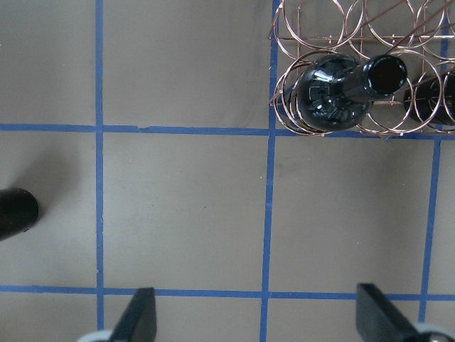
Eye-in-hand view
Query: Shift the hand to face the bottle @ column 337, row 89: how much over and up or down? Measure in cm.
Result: right: 7.8 centimeters, up: 11.6 centimeters
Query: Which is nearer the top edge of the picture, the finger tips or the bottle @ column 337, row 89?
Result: the bottle @ column 337, row 89
